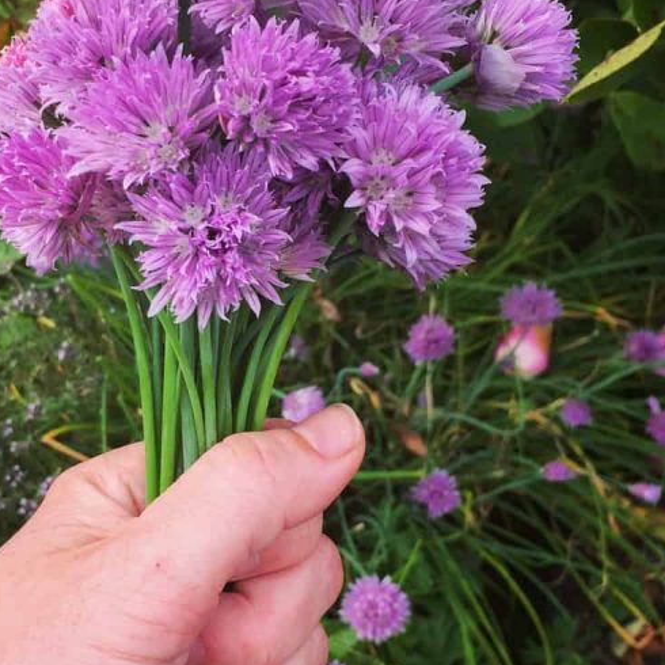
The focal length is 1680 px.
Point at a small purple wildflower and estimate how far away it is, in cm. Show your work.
Pixel: (375, 608)
Opposite edges: (344, 596), (409, 620)
Size in pixels = √((409 − 344)² + (620 − 596)²) = 69 px
Actual size ≈ 2.6 cm
Distance from the camera = focal length × actual size / size in pixels = 1680 × 2.6 / 69 = 63.3 cm
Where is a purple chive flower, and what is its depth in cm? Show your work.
Pixel: (415, 181)
Opposite edges: (399, 84), (432, 280)
Size in pixels = √((432 − 399)² + (280 − 84)²) = 199 px
Actual size ≈ 4.9 cm
Distance from the camera = focal length × actual size / size in pixels = 1680 × 4.9 / 199 = 41.4 cm
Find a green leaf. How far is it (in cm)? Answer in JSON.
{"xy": [618, 61], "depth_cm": 53.0}
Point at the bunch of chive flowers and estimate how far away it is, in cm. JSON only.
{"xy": [250, 80], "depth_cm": 40.7}
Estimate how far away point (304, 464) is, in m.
0.486
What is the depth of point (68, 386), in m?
0.761
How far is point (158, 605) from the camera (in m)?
0.470
